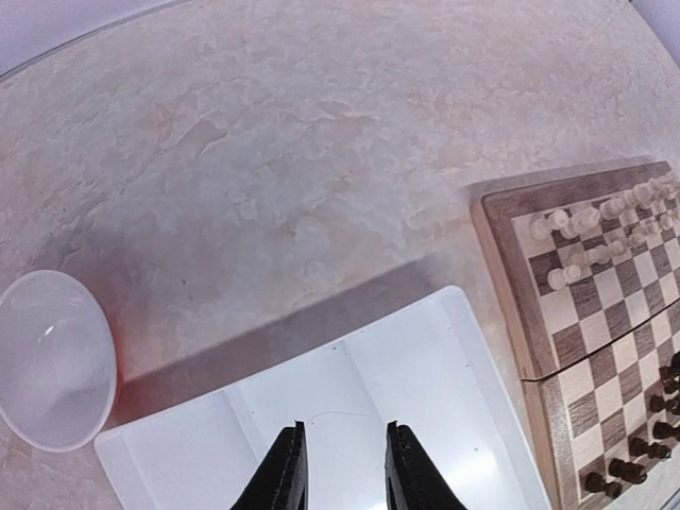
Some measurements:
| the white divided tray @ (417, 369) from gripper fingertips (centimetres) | 17.1 |
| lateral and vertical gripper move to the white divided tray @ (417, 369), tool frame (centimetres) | right 5.3; down 9.7 |
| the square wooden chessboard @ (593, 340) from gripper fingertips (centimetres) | 25.1 |
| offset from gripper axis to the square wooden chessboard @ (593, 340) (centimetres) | right 19.9; down 8.2 |
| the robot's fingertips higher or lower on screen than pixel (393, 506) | higher |
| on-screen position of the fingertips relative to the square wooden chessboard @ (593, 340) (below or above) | below |
